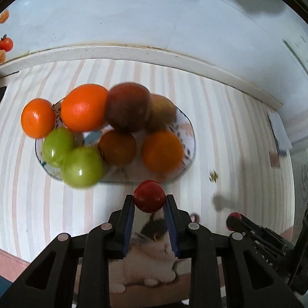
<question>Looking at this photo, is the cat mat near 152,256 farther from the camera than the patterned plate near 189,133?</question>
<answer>No.</answer>
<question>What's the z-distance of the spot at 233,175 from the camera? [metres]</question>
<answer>Approx. 0.289 metres.</answer>
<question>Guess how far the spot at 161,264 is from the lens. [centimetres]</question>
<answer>Approx. 20.3 centimetres.</answer>
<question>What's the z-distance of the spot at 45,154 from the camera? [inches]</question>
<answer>Approx. 6.4 inches.</answer>
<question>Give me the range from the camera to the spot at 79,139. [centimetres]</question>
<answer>Approx. 22.5 centimetres.</answer>
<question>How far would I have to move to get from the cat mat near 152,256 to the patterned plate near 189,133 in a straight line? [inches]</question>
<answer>Approx. 9.0 inches.</answer>
